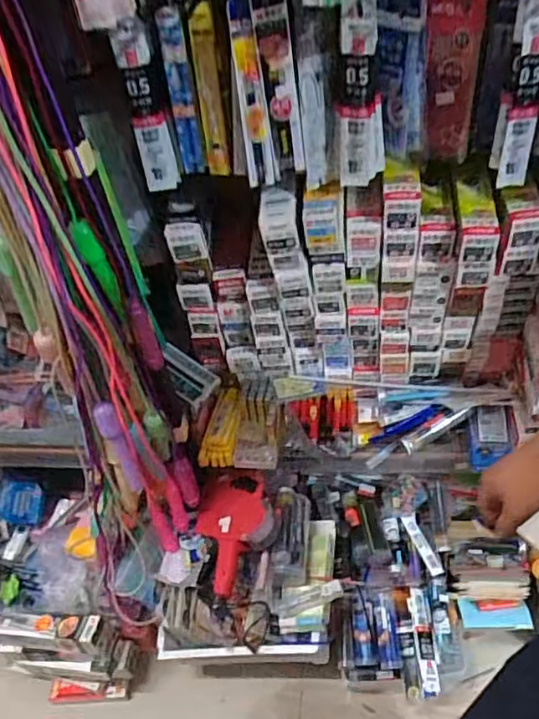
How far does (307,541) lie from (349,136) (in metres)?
0.61

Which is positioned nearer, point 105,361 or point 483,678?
point 105,361

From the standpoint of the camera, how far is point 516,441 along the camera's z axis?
89.5 cm

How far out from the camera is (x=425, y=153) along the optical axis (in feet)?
2.53

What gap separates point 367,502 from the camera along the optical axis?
3.455 feet

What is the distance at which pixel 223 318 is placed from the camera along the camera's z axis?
923 millimetres

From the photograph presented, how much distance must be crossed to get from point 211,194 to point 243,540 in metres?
0.50

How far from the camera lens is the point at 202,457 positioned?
94.4 centimetres

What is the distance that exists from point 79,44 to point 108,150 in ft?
0.48

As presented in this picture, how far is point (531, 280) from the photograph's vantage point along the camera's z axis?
2.692 ft

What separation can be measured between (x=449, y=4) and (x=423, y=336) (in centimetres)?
39.8

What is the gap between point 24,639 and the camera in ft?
3.23

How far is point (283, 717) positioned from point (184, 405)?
0.60 meters

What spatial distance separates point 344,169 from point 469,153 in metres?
0.17

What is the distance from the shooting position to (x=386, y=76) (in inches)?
27.37

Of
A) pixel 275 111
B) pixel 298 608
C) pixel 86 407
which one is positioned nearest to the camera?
pixel 275 111

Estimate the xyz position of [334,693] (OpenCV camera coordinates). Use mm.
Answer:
(122, 635, 1006)

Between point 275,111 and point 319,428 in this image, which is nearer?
point 275,111

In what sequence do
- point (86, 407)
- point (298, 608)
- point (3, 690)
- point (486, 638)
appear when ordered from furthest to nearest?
point (3, 690) → point (486, 638) → point (298, 608) → point (86, 407)

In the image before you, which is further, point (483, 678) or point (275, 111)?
point (483, 678)

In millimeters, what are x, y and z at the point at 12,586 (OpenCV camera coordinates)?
(-492, 451, 1123)

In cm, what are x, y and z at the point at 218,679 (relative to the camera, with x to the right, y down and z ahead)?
(-9.5, 61.1, 103.2)

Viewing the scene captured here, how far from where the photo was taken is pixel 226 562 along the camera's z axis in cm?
89.2
